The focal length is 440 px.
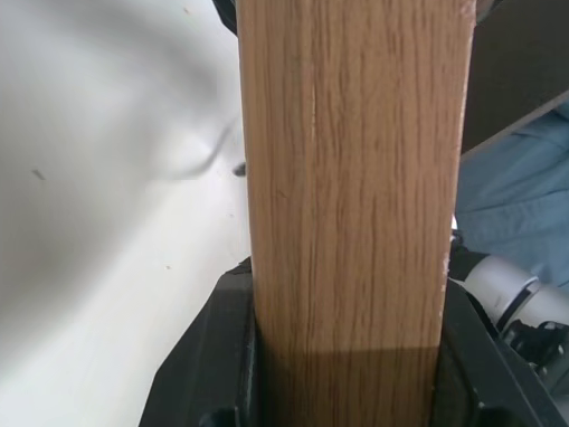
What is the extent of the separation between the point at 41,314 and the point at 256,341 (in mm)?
134

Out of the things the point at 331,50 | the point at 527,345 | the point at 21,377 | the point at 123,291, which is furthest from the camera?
the point at 527,345

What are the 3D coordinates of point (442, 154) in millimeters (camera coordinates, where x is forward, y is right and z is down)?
(62, 22, -8)

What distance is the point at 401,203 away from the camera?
62 millimetres

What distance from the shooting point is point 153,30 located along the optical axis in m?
0.29

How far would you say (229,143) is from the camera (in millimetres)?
371

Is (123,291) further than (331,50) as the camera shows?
Yes

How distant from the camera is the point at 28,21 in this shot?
7.61 inches

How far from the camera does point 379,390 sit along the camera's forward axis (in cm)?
6.8

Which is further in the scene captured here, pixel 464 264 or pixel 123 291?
pixel 464 264

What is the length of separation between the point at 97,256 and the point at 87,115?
0.07 metres

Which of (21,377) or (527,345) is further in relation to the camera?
(527,345)

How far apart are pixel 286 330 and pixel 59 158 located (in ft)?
0.55

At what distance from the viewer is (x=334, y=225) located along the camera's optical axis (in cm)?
6.3

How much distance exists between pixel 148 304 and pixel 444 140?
0.20m

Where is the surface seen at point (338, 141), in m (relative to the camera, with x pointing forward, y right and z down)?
(0.061, 0.007, -0.010)

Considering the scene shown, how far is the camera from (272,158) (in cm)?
6.4

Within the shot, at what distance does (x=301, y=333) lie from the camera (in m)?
0.07

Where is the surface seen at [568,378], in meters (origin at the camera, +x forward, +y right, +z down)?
(0.268, 0.179, 0.104)

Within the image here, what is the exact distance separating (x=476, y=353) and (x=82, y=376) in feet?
0.55

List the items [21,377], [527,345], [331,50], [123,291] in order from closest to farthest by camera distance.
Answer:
[331,50] < [21,377] < [123,291] < [527,345]

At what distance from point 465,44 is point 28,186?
0.563ft

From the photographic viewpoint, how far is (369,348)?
0.215 feet
